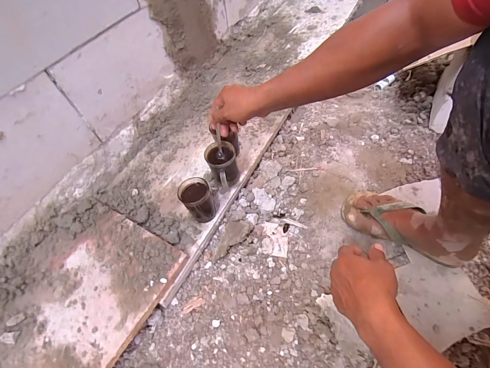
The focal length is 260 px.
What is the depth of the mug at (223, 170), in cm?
61.3
